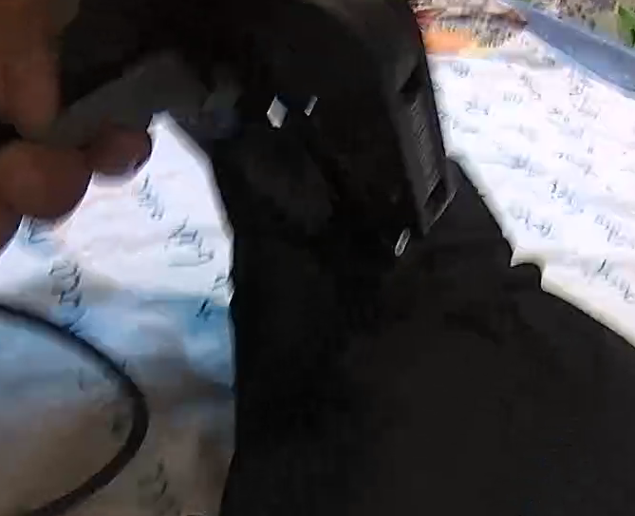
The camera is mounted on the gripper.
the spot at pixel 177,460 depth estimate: 19.8 centimetres
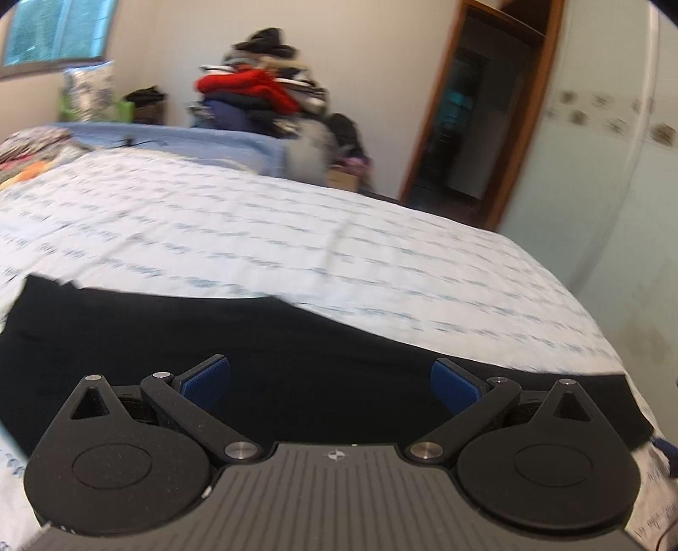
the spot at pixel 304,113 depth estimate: 200.9 centimetres
